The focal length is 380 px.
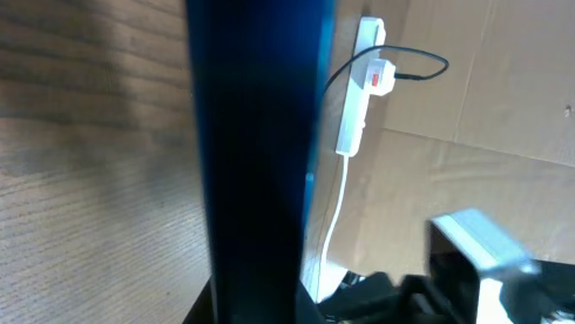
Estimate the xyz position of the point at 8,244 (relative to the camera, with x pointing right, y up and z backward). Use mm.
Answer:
(-111, -33, -144)

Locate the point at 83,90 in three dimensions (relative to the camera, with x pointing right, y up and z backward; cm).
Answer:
(-8.9, 3.1, -15.8)

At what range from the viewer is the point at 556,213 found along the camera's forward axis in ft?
2.805

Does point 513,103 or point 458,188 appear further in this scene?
point 458,188

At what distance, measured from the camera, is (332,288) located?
844mm

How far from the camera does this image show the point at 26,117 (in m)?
0.138

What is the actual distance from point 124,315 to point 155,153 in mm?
100

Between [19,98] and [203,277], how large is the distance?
8.17 inches

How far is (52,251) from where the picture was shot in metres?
0.164

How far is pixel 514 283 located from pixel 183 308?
0.720 feet

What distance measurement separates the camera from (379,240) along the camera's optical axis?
3.355ft

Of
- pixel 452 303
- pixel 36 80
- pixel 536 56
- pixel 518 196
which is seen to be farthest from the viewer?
pixel 518 196

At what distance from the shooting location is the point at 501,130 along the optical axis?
0.875 m

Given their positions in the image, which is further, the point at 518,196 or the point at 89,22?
the point at 518,196

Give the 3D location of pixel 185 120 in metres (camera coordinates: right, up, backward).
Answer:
(-0.063, 0.026, -0.231)

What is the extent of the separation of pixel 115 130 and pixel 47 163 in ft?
0.122

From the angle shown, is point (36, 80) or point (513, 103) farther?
point (513, 103)

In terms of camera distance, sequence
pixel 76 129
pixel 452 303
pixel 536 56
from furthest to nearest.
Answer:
pixel 536 56 → pixel 452 303 → pixel 76 129

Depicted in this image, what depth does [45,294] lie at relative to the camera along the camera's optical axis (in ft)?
0.543

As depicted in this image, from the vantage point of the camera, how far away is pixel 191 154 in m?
0.245

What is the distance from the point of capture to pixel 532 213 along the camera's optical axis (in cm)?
87.5

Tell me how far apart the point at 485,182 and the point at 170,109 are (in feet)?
2.837
